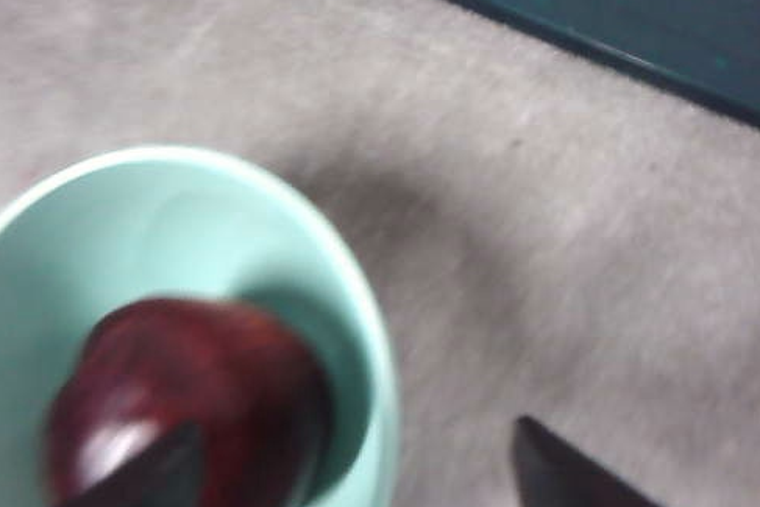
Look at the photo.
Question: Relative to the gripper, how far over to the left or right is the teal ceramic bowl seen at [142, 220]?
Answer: Estimate: 5.5 cm left.

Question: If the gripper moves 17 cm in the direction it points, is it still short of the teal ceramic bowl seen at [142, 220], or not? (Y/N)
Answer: N

